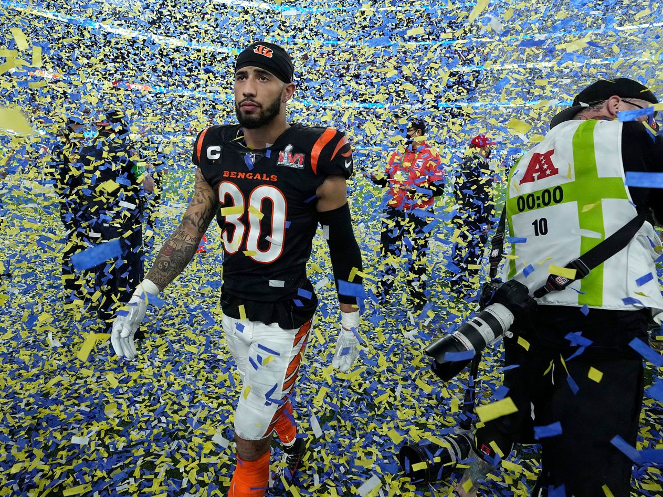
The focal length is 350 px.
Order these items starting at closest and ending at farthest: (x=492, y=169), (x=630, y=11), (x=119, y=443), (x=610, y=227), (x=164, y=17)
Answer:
(x=610, y=227) < (x=119, y=443) < (x=492, y=169) < (x=630, y=11) < (x=164, y=17)

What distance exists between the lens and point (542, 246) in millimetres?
1970

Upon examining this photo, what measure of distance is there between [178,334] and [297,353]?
10.1 feet

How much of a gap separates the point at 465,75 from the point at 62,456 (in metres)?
12.5

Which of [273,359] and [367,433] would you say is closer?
[273,359]

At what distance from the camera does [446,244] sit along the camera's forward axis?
8656 millimetres

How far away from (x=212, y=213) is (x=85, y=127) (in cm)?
305

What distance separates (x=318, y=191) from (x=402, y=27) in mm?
11928

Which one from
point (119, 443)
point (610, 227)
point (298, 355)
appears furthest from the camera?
point (119, 443)

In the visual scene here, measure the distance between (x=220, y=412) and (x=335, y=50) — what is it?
12.3 metres

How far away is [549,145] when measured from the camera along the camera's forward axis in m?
1.99

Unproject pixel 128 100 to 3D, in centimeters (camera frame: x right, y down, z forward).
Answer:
(-643, -467, 1086)

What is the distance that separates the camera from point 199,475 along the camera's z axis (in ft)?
8.51

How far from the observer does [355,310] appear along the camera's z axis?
224 centimetres

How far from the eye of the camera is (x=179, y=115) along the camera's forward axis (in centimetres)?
1393

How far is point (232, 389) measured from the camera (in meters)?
3.59

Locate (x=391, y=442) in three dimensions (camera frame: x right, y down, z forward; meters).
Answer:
(0.50, 1.62, 2.99)

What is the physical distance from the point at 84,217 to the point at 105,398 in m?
2.10

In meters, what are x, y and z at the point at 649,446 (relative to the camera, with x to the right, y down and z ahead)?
(2.51, 1.57, 2.91)

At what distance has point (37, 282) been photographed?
5710mm

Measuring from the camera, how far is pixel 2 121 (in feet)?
6.46

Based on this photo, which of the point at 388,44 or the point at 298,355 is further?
the point at 388,44

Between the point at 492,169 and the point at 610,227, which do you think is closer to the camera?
the point at 610,227
